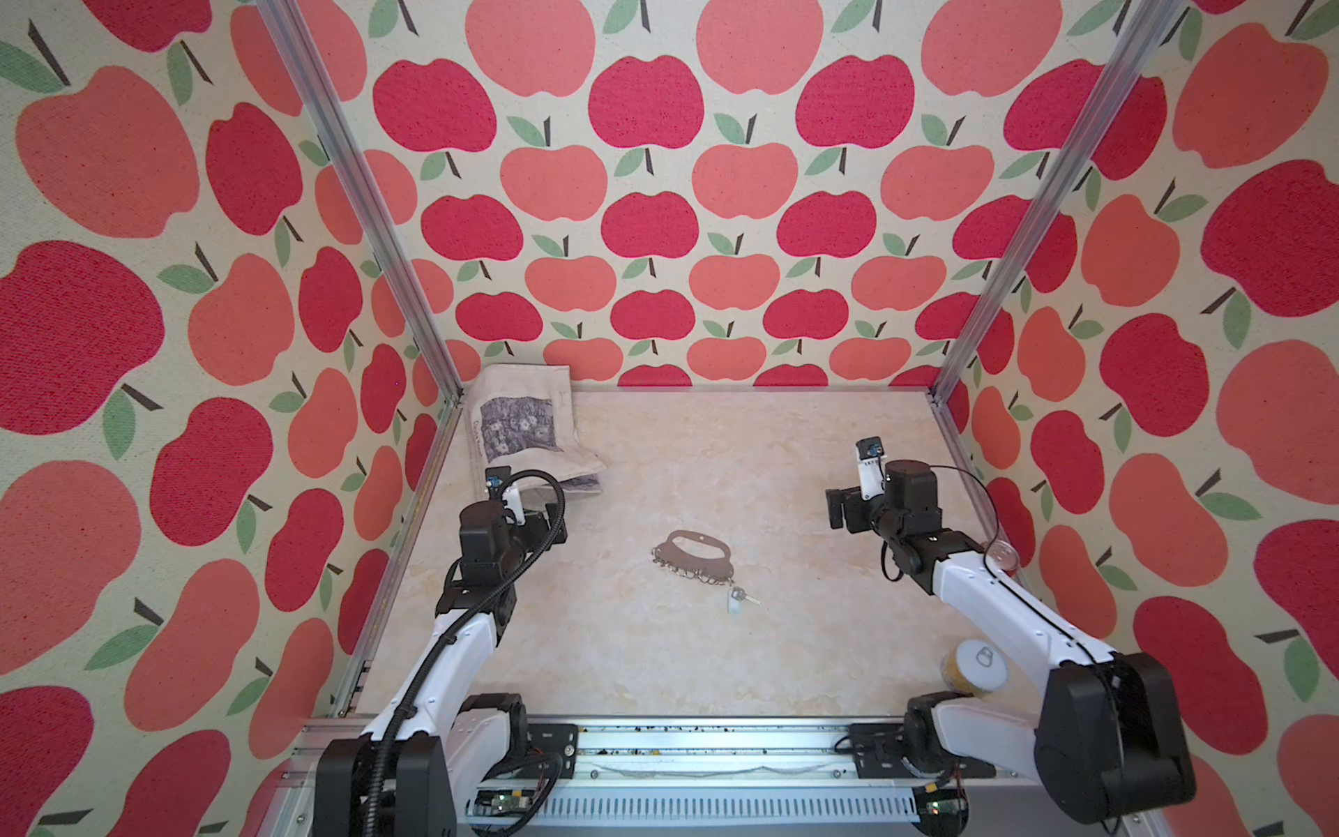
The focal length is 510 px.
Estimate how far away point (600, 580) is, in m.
0.936
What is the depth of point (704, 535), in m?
0.993
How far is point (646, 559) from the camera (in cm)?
95.6
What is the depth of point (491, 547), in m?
0.646
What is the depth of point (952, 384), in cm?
122.8
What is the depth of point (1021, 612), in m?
0.505
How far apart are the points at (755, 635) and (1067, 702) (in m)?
0.499
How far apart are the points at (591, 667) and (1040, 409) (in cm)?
92.6
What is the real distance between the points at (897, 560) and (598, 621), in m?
0.505
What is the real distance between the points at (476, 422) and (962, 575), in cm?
92.0
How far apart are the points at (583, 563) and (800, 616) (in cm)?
40.2
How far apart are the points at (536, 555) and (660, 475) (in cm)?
48.3
